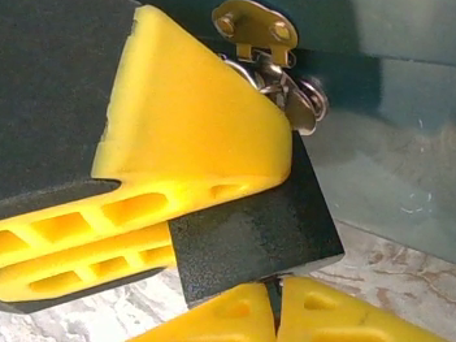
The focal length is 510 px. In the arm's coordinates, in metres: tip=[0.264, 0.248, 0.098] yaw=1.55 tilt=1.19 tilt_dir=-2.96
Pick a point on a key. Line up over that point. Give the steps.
Key: pixel (260, 226)
Spot straight below the gripper: (278, 308)
Offset right in the image ≈ 0.002 m
Offset up in the image ≈ 0.012 m
Image right, in the arm's axes = (cos(yaw), sin(yaw)) = (cos(1.55), sin(1.55)) = (0.021, 1.000)
Image up, in the arm's axes = (-sin(yaw), cos(yaw)) = (-1.000, 0.021)
Move = offset right · image right + offset up · image up = 0.002 · (0.021, 1.000) + 0.012 · (-1.000, 0.021) = (-0.012, 0.002) m
New position = tip + move = (0.264, 0.248) + (-0.012, 0.002) = (0.252, 0.250) m
Length of the move = √((-0.012)² + 0.002²) = 0.012 m
Lined up before the move (within 0.02 m)? 0.012 < 0.02, so yes
